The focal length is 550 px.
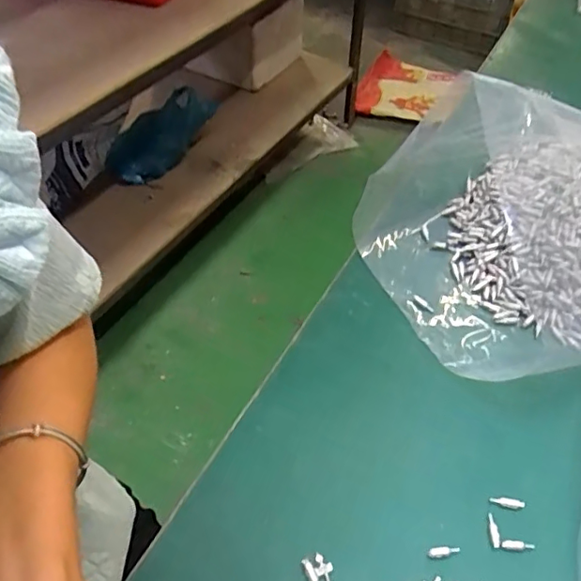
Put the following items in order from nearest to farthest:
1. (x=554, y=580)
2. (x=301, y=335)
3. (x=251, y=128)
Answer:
1. (x=554, y=580)
2. (x=301, y=335)
3. (x=251, y=128)

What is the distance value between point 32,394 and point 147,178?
113.6 cm

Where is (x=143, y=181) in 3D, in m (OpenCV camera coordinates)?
(-0.371, -0.274, 1.390)

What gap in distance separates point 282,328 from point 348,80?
0.975 m

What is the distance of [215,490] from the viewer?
351 millimetres

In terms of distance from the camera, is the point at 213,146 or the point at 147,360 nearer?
the point at 147,360

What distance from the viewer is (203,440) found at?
3.736ft

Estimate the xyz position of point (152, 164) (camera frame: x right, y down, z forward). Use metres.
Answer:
(-0.348, -0.318, 1.392)

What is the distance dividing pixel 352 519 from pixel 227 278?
4.018 ft

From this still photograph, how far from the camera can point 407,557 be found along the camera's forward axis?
328 millimetres

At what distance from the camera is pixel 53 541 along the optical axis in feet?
0.873

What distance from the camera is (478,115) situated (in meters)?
0.404

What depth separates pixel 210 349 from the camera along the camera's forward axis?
4.199ft

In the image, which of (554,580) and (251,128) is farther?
(251,128)

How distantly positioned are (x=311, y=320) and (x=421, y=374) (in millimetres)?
98

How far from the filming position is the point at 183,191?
1384mm

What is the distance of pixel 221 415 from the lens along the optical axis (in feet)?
3.784

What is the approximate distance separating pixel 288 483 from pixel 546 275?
271mm

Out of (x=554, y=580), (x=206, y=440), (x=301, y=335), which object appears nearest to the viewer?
(x=554, y=580)

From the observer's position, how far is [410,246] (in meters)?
0.513

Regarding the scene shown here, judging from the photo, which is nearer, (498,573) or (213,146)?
(498,573)

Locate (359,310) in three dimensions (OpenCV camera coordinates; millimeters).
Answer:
(58, 17, 461)

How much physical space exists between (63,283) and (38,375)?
58mm
